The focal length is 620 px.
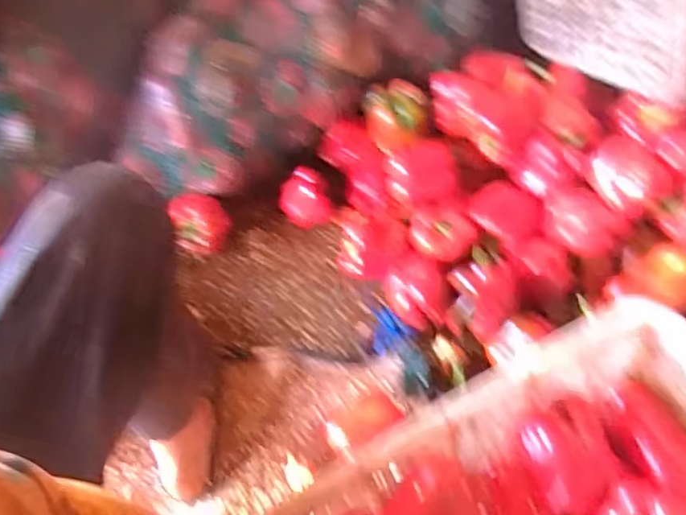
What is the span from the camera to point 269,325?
0.947m

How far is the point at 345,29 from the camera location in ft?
4.189

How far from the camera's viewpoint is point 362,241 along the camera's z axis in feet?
3.299

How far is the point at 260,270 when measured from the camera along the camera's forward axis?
3.293 feet

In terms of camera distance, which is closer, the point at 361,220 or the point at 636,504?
the point at 636,504

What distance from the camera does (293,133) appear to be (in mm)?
1065

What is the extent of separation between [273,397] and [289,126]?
1.518ft

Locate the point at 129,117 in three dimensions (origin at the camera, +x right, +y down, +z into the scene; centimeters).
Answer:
(-32.4, -21.1, 93.8)

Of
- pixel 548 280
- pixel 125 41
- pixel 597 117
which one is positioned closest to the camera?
pixel 548 280

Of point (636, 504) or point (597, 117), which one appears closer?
point (636, 504)

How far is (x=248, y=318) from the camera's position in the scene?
37.60 inches

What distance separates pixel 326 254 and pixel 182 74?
1.206ft

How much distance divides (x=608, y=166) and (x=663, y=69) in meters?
0.152

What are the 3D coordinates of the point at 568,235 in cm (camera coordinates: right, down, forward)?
(33.2, -3.2, 92.9)

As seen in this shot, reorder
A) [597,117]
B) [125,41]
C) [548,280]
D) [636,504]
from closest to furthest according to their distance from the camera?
[636,504] < [548,280] < [597,117] < [125,41]

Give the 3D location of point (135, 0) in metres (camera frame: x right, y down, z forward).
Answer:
(-0.385, -0.477, 1.150)

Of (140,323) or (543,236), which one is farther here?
(543,236)

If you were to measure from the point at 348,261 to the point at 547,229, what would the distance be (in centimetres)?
30.4

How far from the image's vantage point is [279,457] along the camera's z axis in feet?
2.686

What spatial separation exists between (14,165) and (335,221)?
0.486 meters

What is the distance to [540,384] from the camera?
0.580 meters

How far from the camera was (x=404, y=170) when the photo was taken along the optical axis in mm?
995

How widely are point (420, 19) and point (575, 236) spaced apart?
56.3 cm
